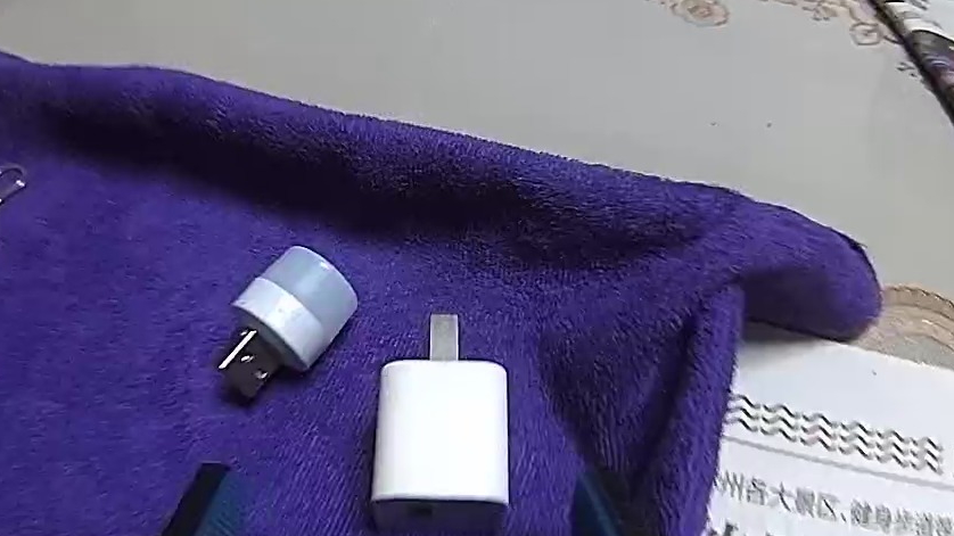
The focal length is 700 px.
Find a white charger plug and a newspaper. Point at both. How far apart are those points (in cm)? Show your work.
White charger plug: at (441, 421), depth ≈ 12.8 cm
Newspaper: at (890, 503), depth ≈ 13.5 cm
Difference in the image plane ≈ 11.4 cm
Depth difference = 13.5 − 12.8 = 0.7 cm
Straight-line distance = √(difference in the image plane² + depth difference²) = √(11.4² + 0.7²) = 11.4 cm
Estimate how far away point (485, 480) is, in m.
0.122
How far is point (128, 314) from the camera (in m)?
0.177
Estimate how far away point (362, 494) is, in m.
0.147
